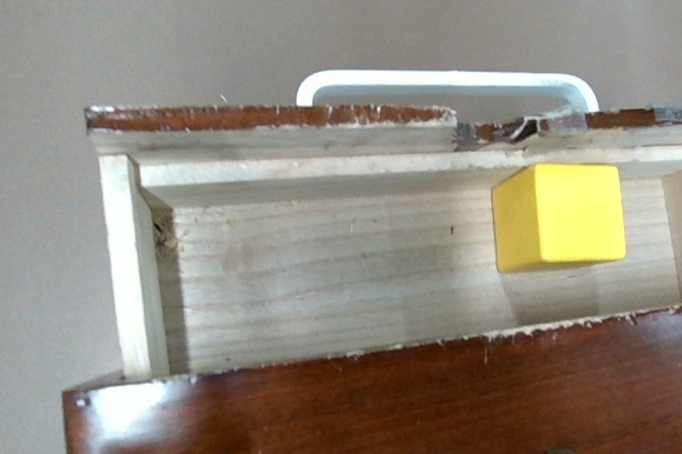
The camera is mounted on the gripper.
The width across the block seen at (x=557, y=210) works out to 6.6 centimetres.
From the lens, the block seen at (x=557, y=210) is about 26.2 centimetres away.
